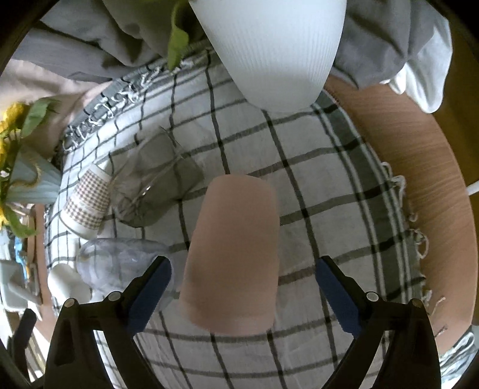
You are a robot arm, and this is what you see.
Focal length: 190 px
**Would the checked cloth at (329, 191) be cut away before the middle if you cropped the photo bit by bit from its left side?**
No.

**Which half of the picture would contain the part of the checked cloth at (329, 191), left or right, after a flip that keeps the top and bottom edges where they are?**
Left.

